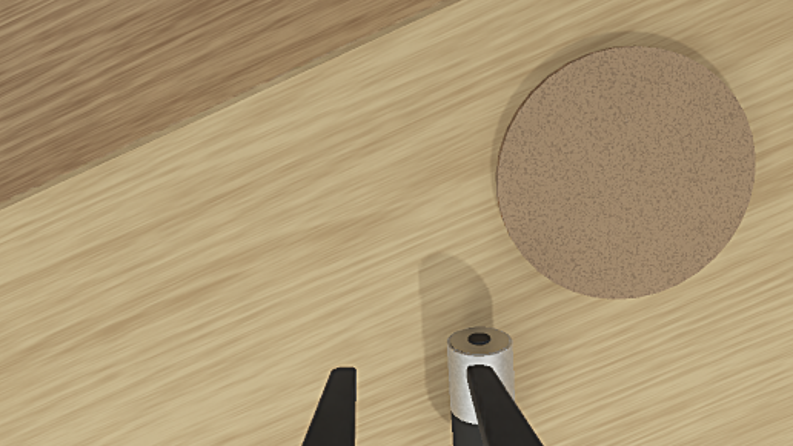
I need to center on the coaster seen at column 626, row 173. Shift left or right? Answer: Right.
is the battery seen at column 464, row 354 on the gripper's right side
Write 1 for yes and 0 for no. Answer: 1
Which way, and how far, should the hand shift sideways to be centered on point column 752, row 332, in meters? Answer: 0.152 m right.
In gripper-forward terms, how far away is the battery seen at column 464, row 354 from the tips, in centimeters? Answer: About 9.7 cm.
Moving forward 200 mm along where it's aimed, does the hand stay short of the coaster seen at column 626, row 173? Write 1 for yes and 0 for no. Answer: 0
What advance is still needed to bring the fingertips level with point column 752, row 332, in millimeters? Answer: About 122 mm.
